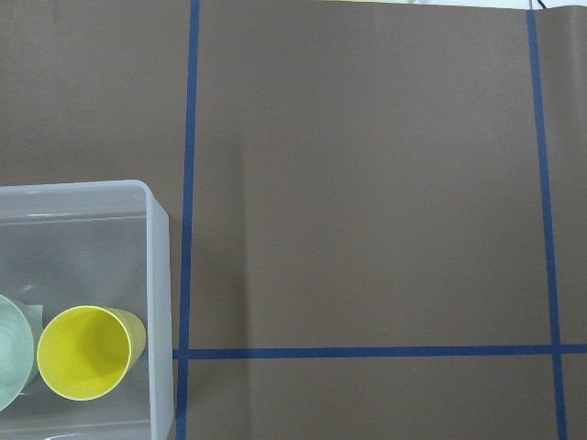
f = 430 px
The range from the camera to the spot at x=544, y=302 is 468 mm.
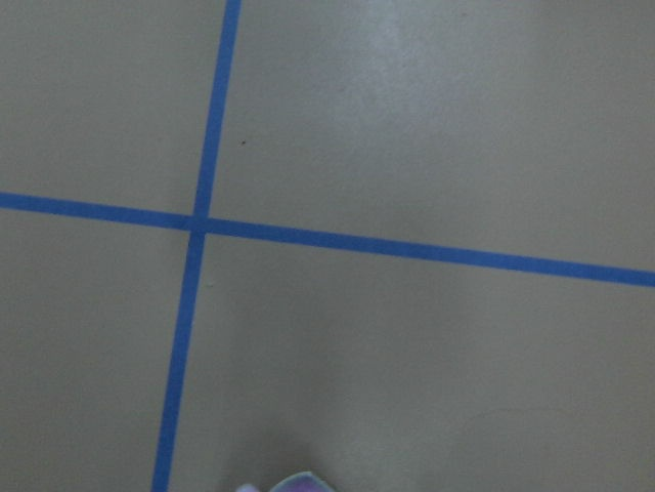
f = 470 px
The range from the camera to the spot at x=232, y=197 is 302 mm.
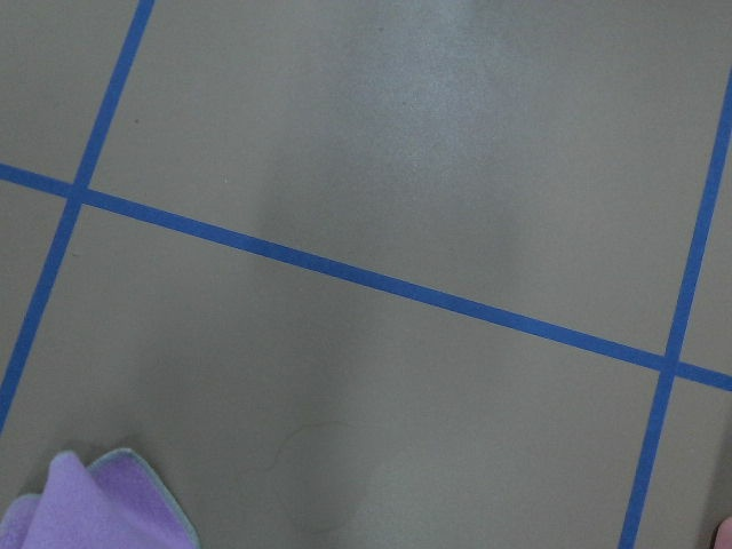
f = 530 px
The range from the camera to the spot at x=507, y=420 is 336 mm.
